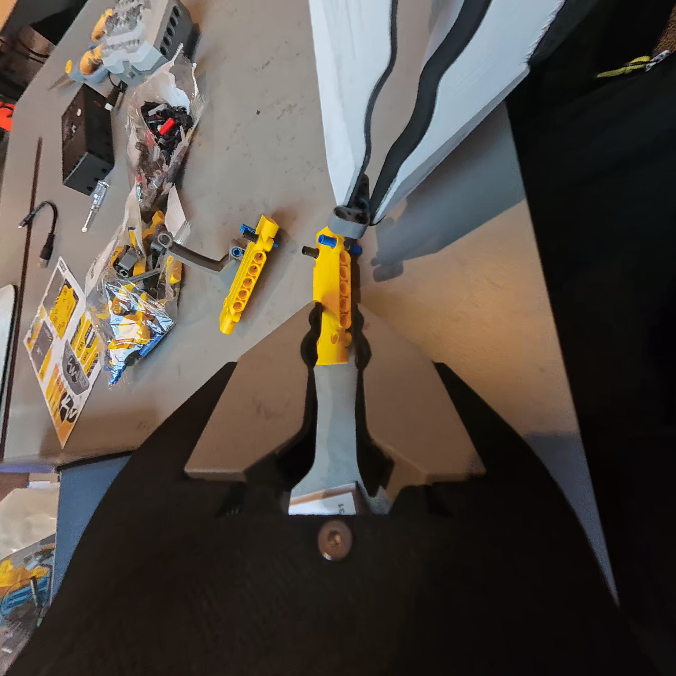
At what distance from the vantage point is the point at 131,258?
0.767 feet

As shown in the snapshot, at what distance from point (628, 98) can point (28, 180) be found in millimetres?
725

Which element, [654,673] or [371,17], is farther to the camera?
[371,17]

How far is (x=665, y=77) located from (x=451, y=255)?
172 millimetres

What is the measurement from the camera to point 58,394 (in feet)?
1.037

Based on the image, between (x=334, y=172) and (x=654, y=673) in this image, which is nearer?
(x=654, y=673)

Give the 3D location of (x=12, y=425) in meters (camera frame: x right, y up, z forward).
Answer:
(-0.405, -0.108, 0.372)

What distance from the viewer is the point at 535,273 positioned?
0.117m

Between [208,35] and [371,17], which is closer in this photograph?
[371,17]

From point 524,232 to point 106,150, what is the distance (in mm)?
409

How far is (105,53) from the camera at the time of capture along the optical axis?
0.275 meters

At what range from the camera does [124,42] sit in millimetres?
255

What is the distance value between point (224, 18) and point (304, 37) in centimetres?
11.0

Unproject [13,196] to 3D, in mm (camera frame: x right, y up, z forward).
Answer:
(-540, 237, 490)

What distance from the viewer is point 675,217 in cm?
15.6

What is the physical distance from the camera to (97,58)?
0.355 m

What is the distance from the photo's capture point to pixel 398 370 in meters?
0.092
